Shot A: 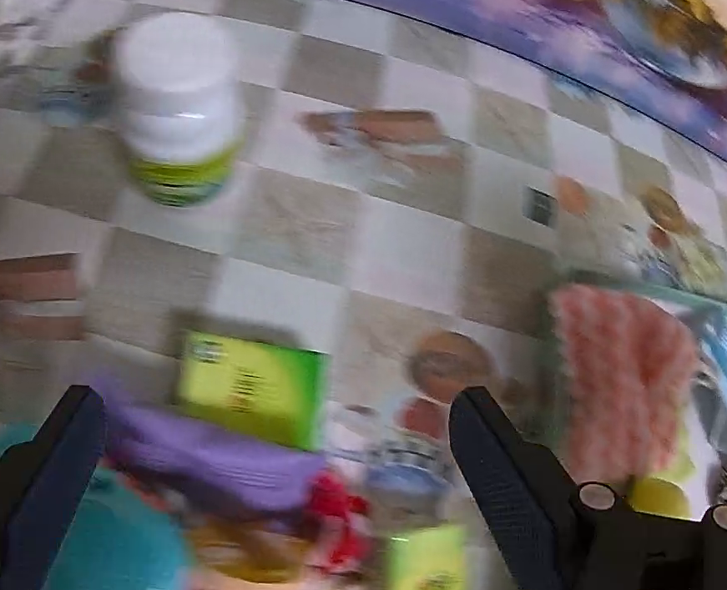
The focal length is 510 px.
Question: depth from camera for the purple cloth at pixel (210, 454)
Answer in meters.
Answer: 0.19 m

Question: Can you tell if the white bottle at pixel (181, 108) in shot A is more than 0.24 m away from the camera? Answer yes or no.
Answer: no

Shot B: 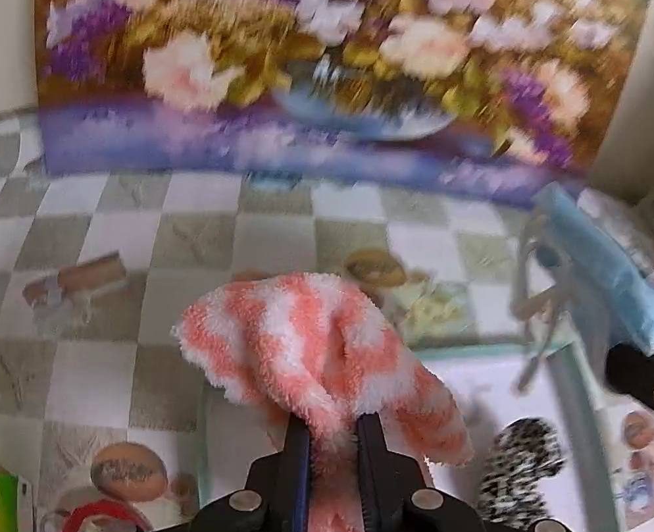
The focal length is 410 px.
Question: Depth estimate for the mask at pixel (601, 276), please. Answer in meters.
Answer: 0.14 m

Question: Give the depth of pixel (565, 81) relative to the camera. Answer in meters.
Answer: 0.33 m

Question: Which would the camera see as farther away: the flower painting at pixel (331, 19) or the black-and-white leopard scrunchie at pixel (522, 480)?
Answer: the flower painting

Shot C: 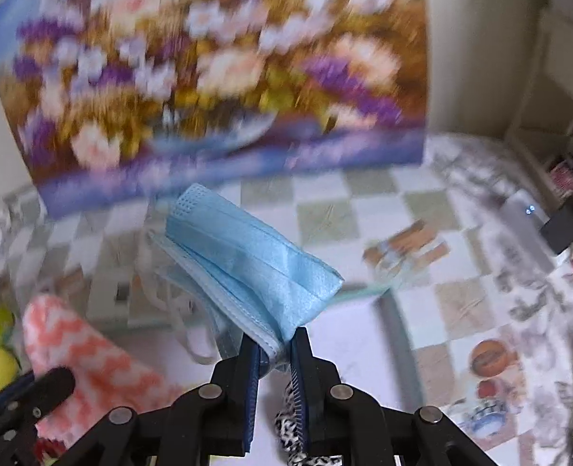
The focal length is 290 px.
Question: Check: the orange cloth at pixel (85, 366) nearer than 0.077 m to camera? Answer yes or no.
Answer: no

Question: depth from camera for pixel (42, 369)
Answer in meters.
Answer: 0.11 m

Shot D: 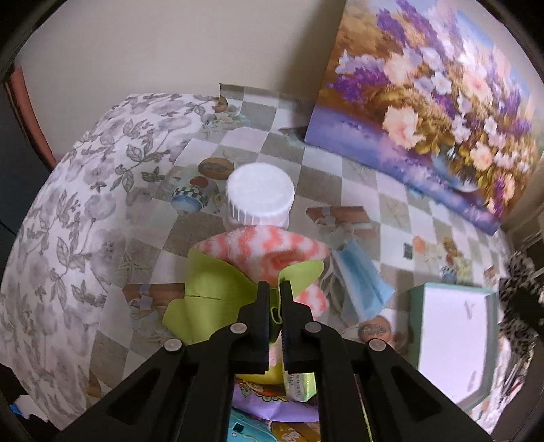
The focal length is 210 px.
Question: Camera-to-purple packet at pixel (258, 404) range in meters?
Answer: 0.12 m

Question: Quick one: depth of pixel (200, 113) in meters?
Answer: 0.34 m

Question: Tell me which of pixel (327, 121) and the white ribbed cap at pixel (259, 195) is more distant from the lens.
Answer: pixel (327, 121)

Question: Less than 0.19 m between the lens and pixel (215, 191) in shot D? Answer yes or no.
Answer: no

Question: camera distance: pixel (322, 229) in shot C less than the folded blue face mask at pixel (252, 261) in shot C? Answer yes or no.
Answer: no

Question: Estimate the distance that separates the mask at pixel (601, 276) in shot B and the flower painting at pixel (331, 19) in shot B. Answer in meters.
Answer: 0.28 m

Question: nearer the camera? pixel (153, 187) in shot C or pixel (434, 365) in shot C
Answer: pixel (434, 365) in shot C

